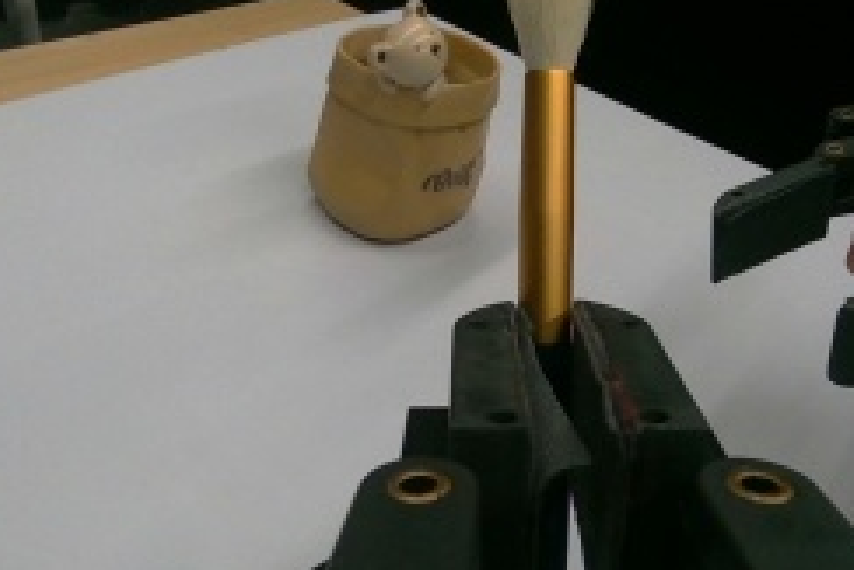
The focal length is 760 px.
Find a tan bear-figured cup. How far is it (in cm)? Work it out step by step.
Pixel: (400, 141)
Edges: (324, 115), (484, 152)
Span in pixels = sqrt((484 - 324)**2 + (152 - 115)**2) = 164 px
Real span ~ 7.5 cm
Depth = focal length * real span / span in pixels = 760 * 7.5 / 164 = 34.8 cm
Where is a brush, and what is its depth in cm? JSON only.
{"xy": [558, 1], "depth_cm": 9.6}
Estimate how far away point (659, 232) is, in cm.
42.2
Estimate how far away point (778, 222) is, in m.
0.210
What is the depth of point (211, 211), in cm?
35.7
